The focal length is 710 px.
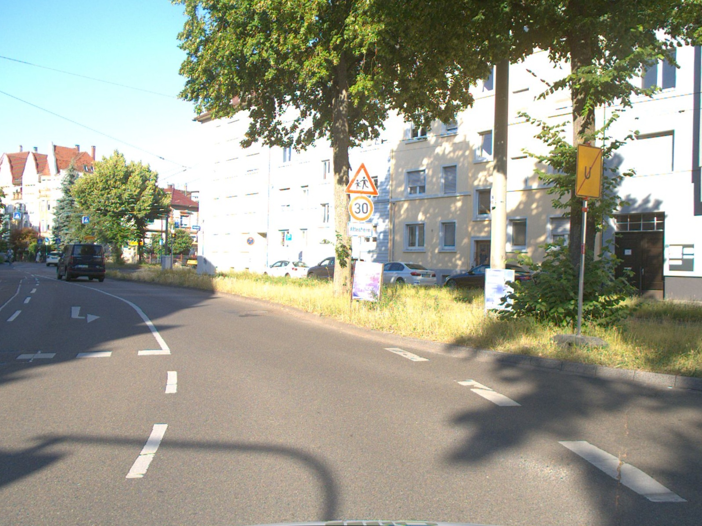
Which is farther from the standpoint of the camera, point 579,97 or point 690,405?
point 579,97

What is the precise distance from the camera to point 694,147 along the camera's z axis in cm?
2771

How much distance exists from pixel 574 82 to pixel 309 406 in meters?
8.68

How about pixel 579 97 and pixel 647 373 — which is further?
pixel 579 97

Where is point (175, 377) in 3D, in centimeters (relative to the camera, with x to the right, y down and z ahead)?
(-216, 134, 869)

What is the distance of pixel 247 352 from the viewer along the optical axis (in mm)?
11075

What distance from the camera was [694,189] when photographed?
91.0 feet

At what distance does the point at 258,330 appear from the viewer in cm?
1418

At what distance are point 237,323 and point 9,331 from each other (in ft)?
14.8

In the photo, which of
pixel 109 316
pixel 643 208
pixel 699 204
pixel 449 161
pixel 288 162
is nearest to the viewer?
pixel 109 316

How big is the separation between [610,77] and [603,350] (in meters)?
4.63

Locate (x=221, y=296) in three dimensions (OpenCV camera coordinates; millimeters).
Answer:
(-4577, 1136, 24946)

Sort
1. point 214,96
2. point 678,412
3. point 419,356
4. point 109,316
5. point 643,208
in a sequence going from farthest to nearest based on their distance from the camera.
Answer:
point 643,208
point 214,96
point 109,316
point 419,356
point 678,412

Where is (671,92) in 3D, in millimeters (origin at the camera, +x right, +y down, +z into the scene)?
(12846, -6528, 28451)

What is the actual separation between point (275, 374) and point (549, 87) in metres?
8.64

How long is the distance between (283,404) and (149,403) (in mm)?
1369

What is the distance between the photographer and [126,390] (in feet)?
25.7

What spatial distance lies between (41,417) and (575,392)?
555 cm

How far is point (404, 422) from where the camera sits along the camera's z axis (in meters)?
6.48

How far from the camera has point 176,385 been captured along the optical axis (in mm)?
8199

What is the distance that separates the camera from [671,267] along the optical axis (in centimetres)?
2843

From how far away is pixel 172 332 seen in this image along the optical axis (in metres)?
13.6
